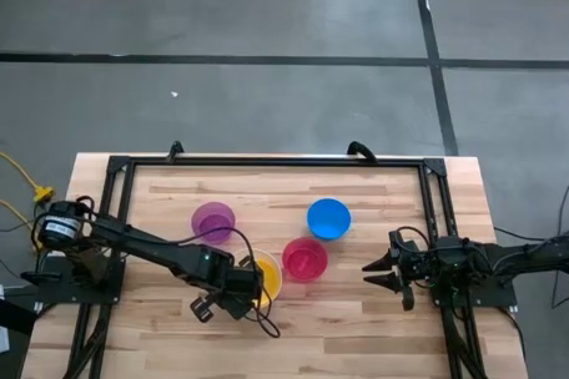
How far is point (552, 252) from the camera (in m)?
0.83
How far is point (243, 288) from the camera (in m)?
0.78
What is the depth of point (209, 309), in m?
0.89
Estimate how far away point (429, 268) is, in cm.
86.4
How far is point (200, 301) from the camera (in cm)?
90.3
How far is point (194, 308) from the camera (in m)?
0.90
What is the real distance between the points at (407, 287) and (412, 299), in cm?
2.8
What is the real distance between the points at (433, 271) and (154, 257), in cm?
59.1
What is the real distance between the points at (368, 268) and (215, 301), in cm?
36.5
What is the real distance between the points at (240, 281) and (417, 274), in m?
0.40
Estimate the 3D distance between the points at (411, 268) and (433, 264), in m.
0.07
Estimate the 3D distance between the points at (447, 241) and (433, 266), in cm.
8.3
